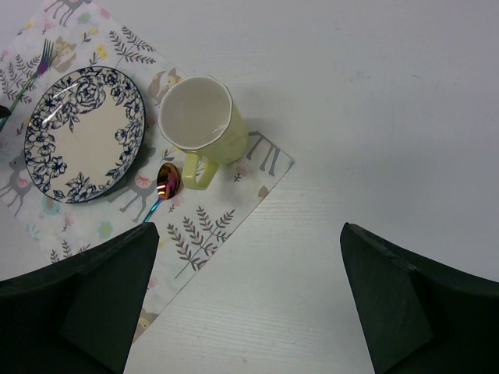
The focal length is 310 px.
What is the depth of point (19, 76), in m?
0.54
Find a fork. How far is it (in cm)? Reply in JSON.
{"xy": [47, 54], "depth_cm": 53.1}
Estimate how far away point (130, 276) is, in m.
0.12
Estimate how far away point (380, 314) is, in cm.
10.2
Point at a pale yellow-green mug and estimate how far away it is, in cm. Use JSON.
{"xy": [199, 118], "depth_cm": 36.1}
